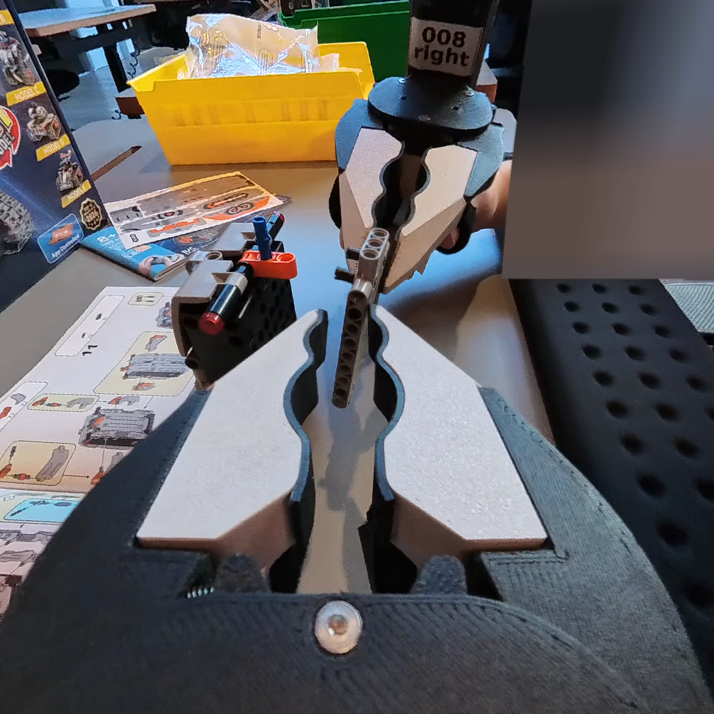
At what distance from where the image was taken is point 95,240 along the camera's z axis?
1.294ft

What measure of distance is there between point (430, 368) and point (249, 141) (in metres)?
0.531

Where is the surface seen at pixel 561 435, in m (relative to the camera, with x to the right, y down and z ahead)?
(0.109, 0.041, 0.216)

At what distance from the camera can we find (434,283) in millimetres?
330

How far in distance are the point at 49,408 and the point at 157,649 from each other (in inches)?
10.11

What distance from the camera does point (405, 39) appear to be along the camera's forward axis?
0.719 metres

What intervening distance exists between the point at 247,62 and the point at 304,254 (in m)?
0.382

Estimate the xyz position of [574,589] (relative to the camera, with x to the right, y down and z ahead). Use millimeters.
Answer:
(31, 33, 59)

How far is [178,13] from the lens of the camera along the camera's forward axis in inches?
140.71

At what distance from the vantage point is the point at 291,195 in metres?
0.464

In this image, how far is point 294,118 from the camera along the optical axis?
0.493 m

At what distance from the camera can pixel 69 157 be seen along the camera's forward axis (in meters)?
0.373

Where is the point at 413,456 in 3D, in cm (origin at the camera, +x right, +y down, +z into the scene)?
(1.1, 1.9, 7.9)

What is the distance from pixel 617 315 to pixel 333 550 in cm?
22.6

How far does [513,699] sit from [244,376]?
7.7cm

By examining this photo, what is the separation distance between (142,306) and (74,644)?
0.314 m

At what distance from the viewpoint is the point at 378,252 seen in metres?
0.146

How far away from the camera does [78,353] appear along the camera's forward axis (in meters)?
0.286
